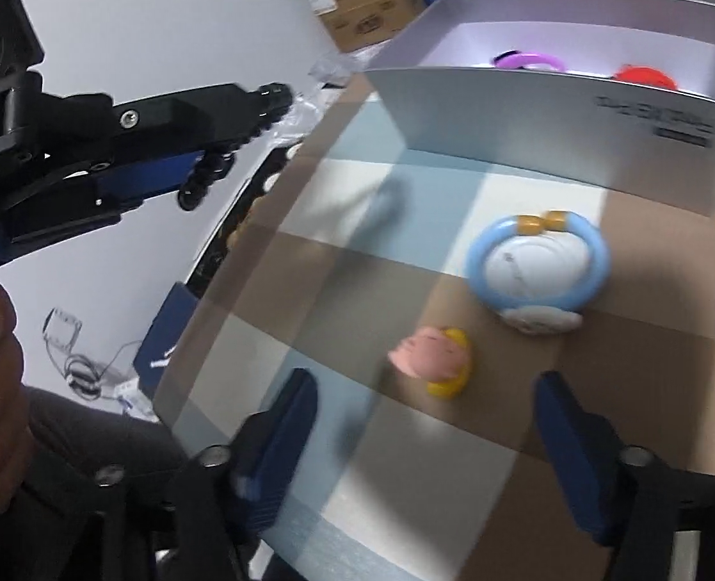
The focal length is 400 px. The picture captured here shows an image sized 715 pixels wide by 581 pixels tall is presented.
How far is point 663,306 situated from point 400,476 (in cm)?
12.5

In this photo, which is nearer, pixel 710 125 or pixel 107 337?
pixel 710 125

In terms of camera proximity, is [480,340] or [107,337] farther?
[107,337]

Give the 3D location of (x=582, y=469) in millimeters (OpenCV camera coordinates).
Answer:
(46, 40, 69)

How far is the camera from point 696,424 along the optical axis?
0.094 m

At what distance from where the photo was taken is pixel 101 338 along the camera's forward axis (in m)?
0.840

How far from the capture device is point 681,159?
0.354 ft

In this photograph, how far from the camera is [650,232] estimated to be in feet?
0.438

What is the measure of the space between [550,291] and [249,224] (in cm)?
21.7

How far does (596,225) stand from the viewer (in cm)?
14.9

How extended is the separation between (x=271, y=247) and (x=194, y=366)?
0.312ft

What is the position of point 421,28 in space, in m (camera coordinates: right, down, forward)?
(0.033, -0.161, 0.203)

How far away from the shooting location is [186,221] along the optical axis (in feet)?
3.138

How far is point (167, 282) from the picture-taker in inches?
37.62

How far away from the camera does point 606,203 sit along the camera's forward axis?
15.1cm

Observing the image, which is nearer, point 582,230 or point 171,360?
point 582,230

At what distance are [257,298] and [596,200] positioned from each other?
0.198m

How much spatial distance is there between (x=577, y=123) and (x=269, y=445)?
159 millimetres

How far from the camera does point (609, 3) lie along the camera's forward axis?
0.138 meters

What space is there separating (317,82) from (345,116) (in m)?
0.951

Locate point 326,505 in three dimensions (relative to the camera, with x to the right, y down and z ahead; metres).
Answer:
(-0.017, 0.094, 0.156)

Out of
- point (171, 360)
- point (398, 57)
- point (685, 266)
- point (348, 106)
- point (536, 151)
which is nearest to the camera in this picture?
point (685, 266)

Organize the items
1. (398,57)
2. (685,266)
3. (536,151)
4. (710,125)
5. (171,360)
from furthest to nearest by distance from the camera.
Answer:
(171,360)
(398,57)
(536,151)
(685,266)
(710,125)
